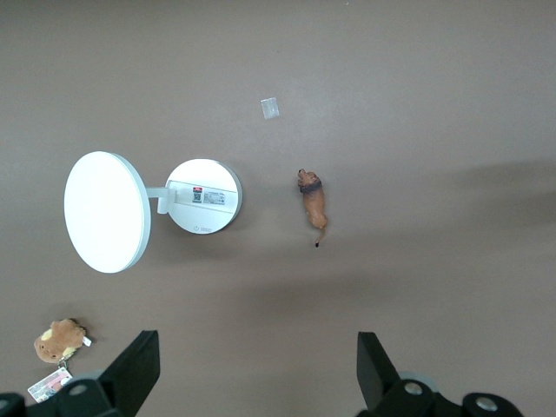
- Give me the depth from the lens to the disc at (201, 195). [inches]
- 21 in.
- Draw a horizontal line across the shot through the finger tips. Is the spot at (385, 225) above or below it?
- Above.
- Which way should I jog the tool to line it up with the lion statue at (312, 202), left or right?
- Right.
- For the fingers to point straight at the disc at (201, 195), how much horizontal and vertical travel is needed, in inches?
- Left: 5 in and up: 2 in.
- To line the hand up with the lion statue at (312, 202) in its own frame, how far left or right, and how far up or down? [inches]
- Right: 2 in and up: 2 in.
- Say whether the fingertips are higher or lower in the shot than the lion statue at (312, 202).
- Lower.
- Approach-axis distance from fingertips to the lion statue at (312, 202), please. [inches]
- 13 in.
